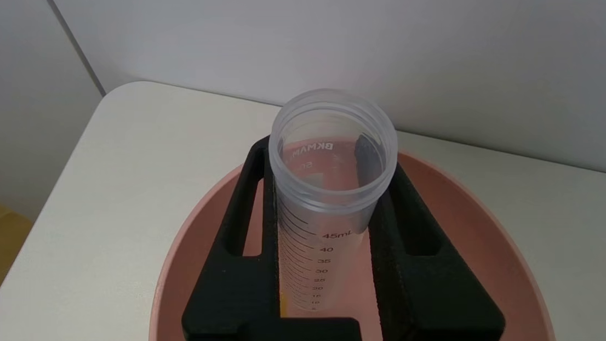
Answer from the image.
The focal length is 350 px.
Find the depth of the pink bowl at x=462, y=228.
17.0 cm
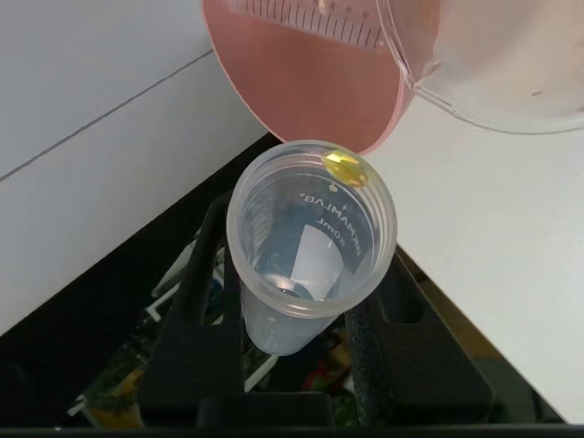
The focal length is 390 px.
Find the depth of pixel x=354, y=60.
27.4 cm
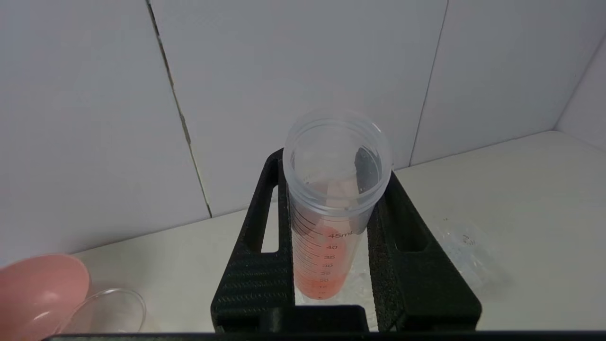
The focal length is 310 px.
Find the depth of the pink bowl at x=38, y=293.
39.3 cm
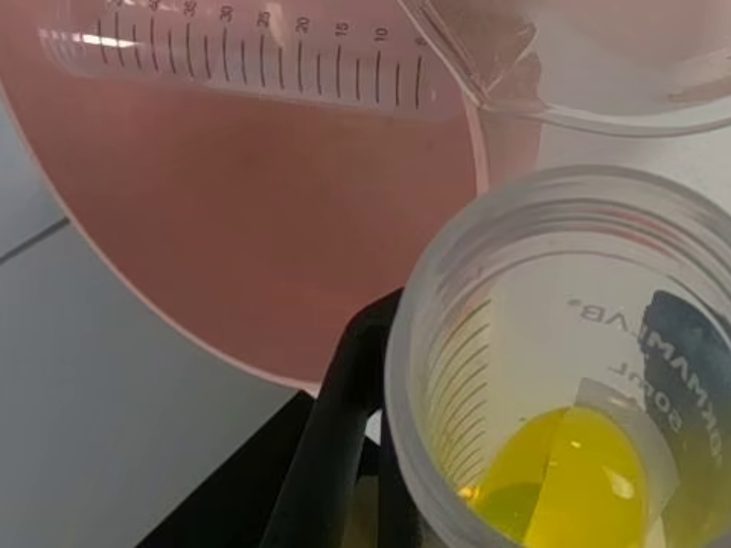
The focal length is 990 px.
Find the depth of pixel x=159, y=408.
66.2 cm
